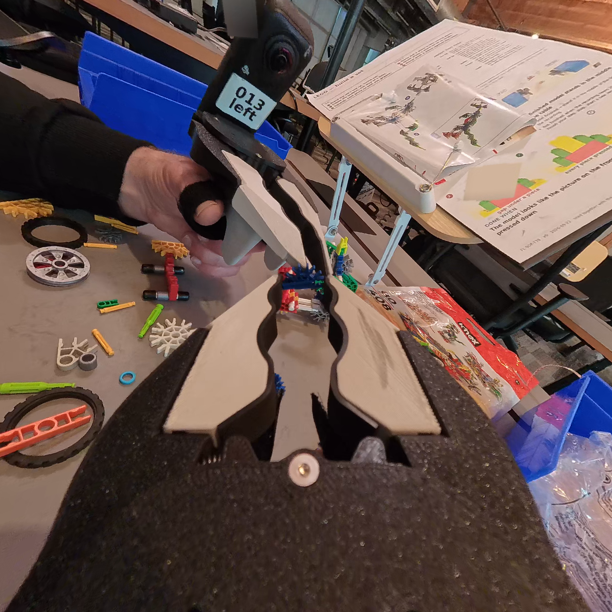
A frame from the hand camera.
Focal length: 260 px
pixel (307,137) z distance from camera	1169 mm.
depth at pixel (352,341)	90 mm.
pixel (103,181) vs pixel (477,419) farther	Pixel (103,181).
